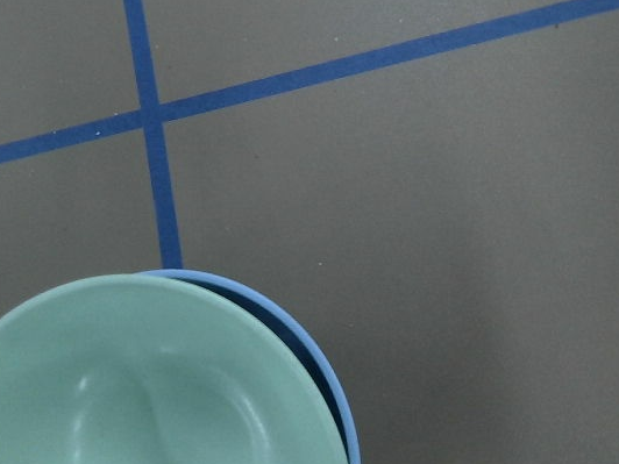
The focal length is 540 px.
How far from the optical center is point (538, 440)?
0.224 m

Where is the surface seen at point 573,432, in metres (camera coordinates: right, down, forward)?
(0.107, 0.082, 0.223)

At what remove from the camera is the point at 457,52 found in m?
0.252

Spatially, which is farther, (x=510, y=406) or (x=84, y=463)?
(x=510, y=406)

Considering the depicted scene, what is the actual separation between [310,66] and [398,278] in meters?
0.111

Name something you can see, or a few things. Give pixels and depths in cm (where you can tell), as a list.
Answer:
- blue bowl [322,358]
- green bowl [135,406]: 20.2 cm

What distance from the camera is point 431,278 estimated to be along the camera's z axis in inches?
9.39

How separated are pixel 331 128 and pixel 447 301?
0.096 m

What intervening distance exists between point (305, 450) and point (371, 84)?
0.539ft

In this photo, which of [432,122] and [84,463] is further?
[432,122]

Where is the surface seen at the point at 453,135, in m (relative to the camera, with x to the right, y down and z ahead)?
(0.066, -0.044, 0.247)

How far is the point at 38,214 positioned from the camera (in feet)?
0.871

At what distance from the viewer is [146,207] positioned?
0.850 ft

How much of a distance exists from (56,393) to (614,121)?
25.4 cm

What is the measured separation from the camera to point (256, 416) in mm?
199

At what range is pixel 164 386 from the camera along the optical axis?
201 millimetres

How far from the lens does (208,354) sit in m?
0.193

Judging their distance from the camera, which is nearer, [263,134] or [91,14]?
[263,134]
